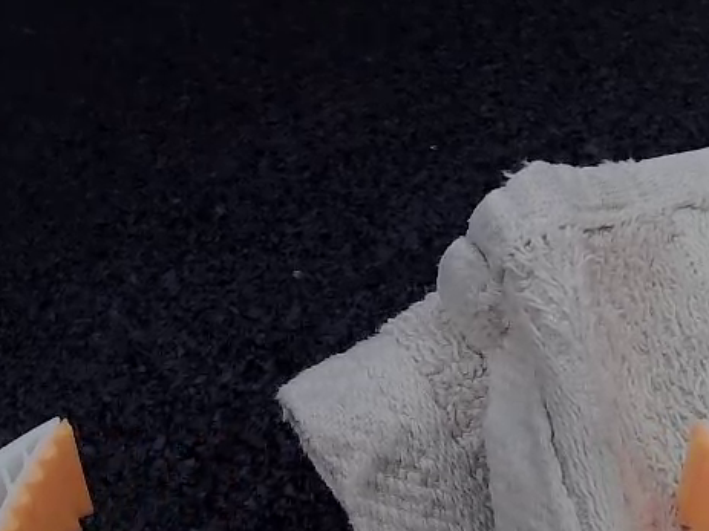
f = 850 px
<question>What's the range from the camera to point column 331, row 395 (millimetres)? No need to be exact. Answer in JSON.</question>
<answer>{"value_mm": 116}</answer>
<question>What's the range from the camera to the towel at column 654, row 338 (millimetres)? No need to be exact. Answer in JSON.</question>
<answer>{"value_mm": 130}</answer>
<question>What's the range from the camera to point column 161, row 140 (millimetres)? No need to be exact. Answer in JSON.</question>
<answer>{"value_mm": 179}</answer>
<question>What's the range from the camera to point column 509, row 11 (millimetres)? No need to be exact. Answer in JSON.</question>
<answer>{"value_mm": 191}</answer>
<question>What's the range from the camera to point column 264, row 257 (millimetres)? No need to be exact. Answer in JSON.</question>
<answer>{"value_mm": 161}</answer>
